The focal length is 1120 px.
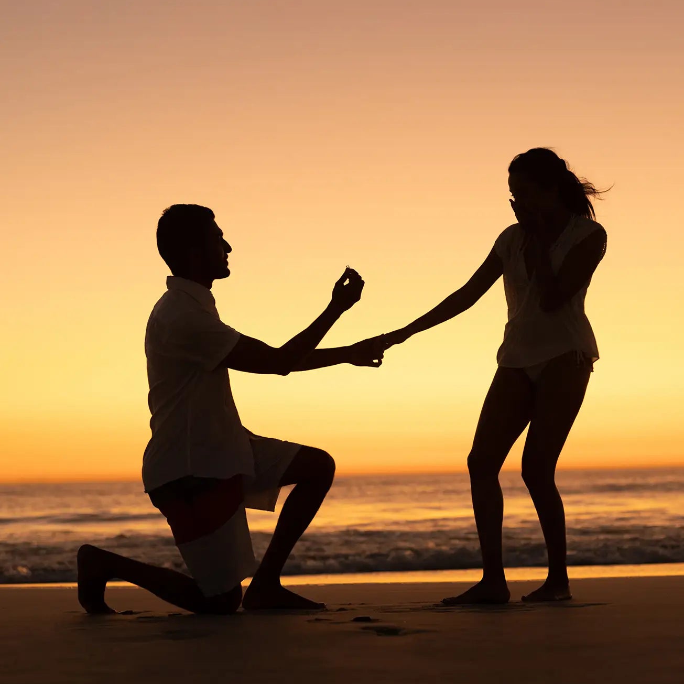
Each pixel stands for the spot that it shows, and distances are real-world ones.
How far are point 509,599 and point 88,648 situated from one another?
2058 millimetres

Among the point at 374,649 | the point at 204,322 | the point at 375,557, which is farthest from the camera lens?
the point at 375,557

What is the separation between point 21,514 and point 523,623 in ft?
85.0

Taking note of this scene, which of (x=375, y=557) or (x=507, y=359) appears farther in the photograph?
(x=375, y=557)

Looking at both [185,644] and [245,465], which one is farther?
[245,465]

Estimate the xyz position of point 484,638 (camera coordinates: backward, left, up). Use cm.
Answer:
(-365, -46, -97)

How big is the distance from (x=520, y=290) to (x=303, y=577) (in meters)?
5.59

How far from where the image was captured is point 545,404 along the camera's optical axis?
5022 mm

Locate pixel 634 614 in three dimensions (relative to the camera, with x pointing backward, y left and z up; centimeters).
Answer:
(-429, -113, -105)

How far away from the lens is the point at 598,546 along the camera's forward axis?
12.8 metres

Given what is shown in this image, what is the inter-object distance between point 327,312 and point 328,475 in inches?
29.1

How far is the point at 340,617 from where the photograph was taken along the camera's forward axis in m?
4.41

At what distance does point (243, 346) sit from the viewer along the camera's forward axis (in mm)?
4683

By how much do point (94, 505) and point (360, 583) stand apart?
23777mm

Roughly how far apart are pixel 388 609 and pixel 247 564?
0.63 m

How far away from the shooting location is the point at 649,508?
2141cm

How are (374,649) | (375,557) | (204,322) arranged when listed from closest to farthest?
(374,649)
(204,322)
(375,557)

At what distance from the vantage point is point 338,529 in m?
16.4

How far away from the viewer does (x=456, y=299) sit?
554 centimetres

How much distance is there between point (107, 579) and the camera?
4789mm

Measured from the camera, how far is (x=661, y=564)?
10962 mm

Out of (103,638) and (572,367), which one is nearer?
(103,638)

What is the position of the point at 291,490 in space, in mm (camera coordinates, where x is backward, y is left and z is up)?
(-4968, 225, -657)
